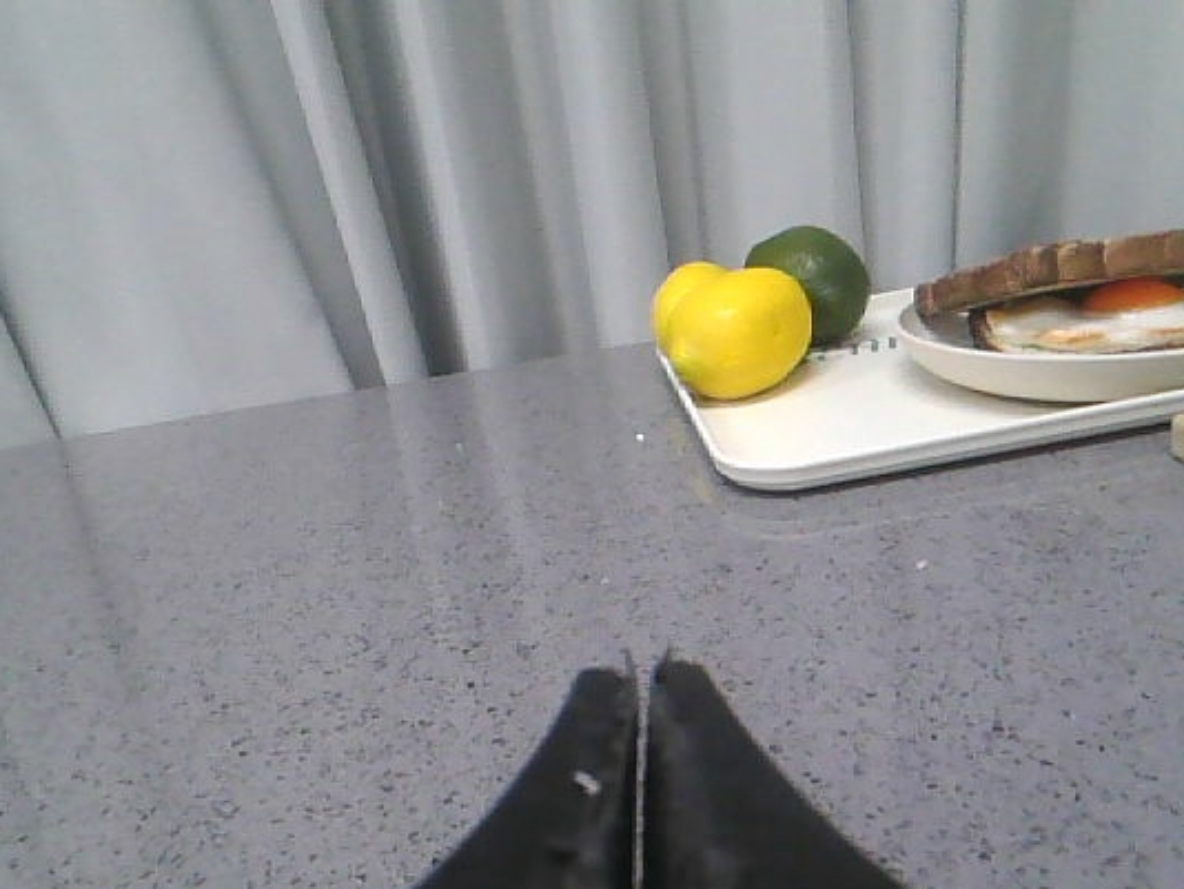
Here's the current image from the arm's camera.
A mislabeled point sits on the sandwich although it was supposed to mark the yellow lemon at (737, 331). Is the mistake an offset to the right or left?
right
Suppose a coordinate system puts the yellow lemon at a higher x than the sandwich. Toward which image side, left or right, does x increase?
left
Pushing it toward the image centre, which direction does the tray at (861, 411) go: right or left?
left
